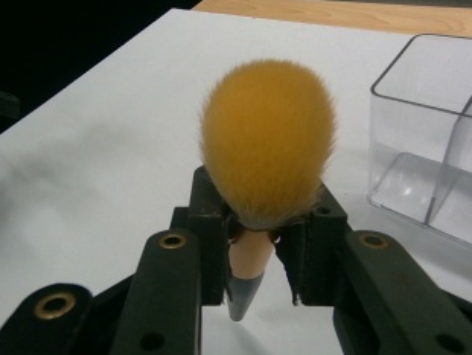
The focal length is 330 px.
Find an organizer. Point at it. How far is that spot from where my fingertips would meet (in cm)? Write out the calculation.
Where the fingertips would meet: at (246, 194), depth ≈ 11.2 cm
Organizer: at (457, 153), depth ≈ 16.3 cm
Ahead = object depth − fingertip depth = 16.3 − 11.2 = 5.1 cm
Right of the fingertips ≈ 10.9 cm
Down from the fingertips ≈ -1.7 cm
Distance = √(ahead² + right² + down²) = √(5.1² + 10.9² + (-1.7)²) = 12.2 cm
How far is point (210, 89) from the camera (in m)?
0.41
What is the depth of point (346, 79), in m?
0.34
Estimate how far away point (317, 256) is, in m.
0.08
